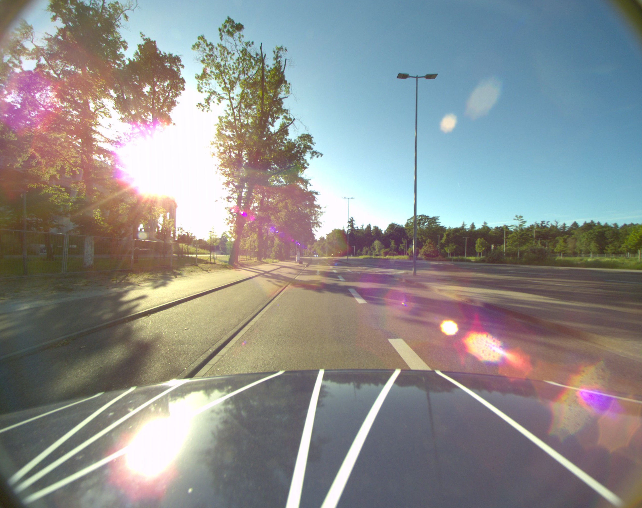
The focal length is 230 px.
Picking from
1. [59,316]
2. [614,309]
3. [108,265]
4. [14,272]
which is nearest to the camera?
[59,316]

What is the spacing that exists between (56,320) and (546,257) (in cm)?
3803

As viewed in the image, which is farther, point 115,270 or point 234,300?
point 115,270

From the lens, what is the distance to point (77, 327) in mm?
4564

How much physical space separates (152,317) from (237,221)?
19.2 metres

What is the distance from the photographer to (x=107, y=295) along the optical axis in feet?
24.7

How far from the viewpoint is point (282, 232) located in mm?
43705

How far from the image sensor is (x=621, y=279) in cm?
1237

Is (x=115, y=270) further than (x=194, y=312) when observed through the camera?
Yes

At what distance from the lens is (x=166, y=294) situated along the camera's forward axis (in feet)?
26.8

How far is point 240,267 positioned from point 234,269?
2395mm

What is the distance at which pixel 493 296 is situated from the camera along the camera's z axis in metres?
7.48

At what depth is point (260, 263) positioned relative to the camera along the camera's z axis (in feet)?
97.9

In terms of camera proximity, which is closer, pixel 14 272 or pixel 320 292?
pixel 320 292

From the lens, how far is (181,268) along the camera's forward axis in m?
18.1

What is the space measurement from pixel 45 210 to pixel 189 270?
15.5m

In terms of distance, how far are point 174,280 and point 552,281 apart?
1960 centimetres

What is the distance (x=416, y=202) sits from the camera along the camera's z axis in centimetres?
1360

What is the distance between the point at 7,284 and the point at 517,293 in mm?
19900

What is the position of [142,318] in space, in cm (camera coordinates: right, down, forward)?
(-426, 146, 532)

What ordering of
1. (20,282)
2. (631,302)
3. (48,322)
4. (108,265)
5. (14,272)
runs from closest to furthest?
(48,322) → (631,302) → (20,282) → (14,272) → (108,265)

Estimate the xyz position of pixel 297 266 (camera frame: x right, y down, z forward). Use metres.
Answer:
(-3.03, 1.20, 27.35)

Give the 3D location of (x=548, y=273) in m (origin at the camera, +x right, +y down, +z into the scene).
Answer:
(15.65, 1.21, 15.60)
